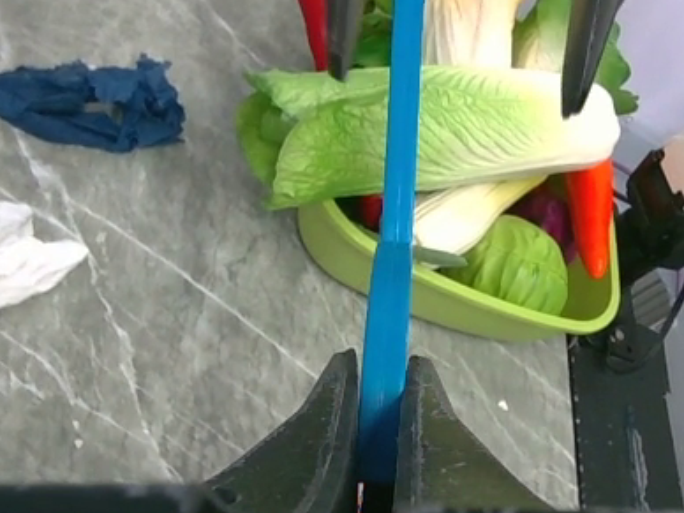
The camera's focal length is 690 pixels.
depth from camera for the point at (224, 13)
Relative to the camera, the point at (224, 13) sits at a depth of 611mm.
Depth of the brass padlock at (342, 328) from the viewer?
I can't find the brass padlock in this picture.
